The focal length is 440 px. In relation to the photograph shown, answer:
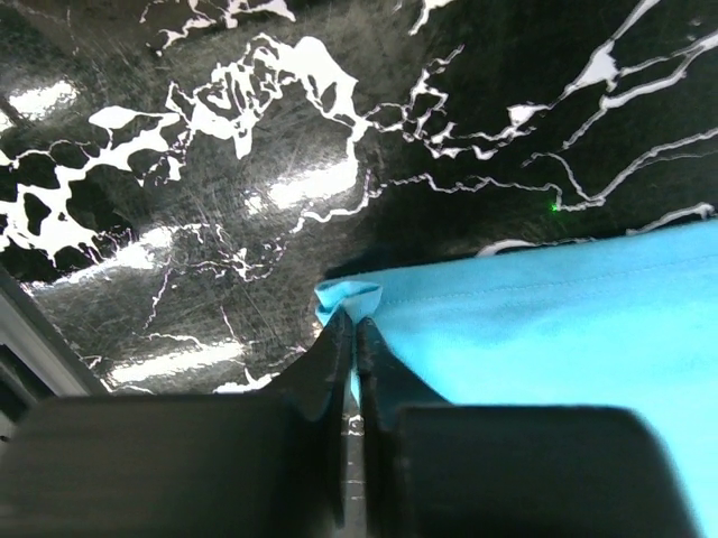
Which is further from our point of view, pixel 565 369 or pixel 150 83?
pixel 565 369

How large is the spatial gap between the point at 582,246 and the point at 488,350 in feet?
0.15

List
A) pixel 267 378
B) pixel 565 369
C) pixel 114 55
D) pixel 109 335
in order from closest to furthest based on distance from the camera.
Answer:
pixel 267 378 → pixel 114 55 → pixel 565 369 → pixel 109 335

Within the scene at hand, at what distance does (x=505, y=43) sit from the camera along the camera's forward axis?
4.29 inches

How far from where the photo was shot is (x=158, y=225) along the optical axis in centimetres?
15.2

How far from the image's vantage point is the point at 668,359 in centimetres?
14.3

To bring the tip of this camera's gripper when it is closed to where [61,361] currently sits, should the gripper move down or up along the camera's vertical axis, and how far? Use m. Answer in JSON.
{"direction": "down", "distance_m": 0.021}

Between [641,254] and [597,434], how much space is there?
0.382 ft

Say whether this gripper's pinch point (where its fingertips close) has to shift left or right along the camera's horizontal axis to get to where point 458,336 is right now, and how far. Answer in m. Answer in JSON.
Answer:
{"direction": "right", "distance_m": 0.035}

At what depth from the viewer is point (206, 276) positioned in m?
0.16

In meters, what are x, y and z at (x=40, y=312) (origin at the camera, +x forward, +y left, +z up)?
(0.184, 0.136, -0.017)

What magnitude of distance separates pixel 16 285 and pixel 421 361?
167mm

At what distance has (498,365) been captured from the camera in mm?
155

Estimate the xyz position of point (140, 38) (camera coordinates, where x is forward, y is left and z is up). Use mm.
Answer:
(121, 62, 66)

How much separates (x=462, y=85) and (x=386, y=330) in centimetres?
8.0

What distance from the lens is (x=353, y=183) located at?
5.27 inches

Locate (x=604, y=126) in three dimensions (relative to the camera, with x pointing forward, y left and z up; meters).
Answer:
(0.115, -0.065, 0.039)

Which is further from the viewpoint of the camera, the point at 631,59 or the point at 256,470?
the point at 631,59

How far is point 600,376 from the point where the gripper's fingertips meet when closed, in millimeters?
87

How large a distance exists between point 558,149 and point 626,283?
4.7 cm

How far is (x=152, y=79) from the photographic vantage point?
12.7cm

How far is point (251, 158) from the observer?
0.441 ft

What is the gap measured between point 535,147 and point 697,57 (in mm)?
40

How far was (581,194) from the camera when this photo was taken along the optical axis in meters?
0.12

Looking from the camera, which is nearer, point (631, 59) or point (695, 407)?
point (631, 59)

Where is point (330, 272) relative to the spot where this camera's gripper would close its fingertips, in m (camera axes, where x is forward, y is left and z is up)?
(0.002, 0.009, 0.019)

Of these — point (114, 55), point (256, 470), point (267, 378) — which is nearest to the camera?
point (256, 470)
